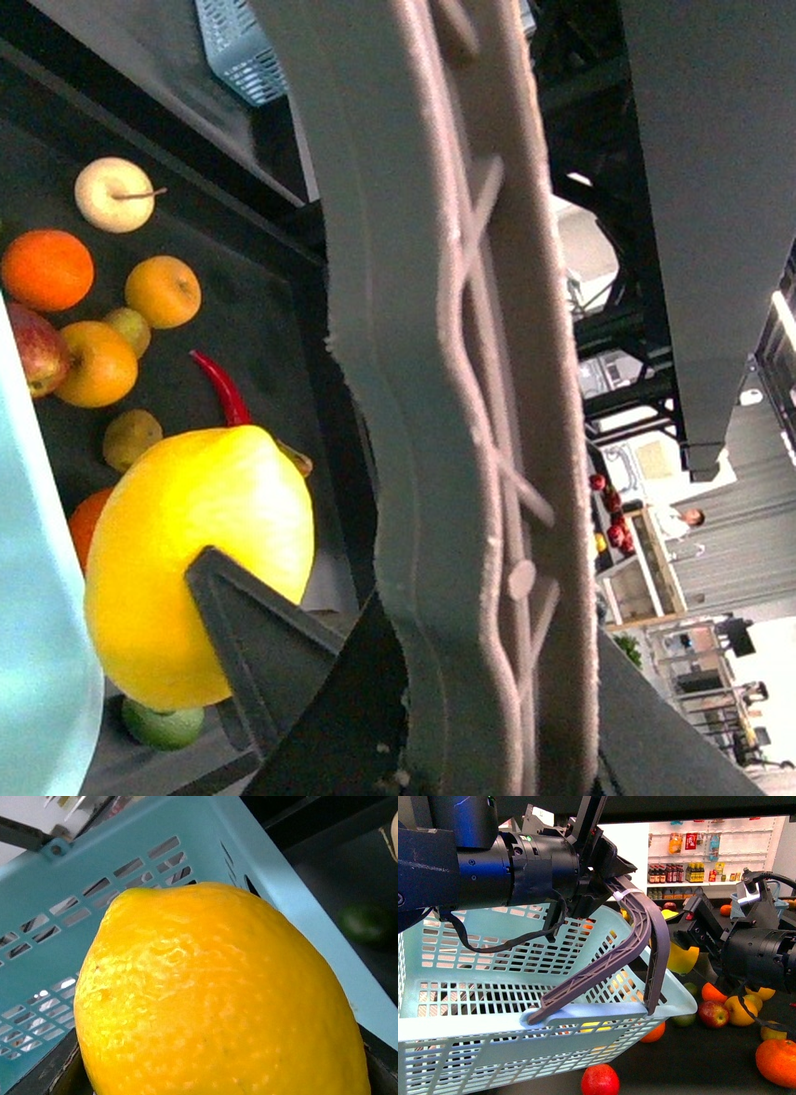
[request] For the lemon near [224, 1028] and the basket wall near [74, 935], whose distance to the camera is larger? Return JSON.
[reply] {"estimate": "basket wall"}
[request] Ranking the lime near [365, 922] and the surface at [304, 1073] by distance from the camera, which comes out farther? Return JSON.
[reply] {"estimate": "lime near [365, 922]"}
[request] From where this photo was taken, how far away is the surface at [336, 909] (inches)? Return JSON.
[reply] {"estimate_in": 23.4}
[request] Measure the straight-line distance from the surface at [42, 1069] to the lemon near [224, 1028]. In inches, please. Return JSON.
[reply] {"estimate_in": 1.5}
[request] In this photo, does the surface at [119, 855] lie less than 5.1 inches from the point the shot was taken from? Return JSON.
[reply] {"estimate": false}
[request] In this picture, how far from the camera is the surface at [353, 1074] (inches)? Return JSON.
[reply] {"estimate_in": 2.8}
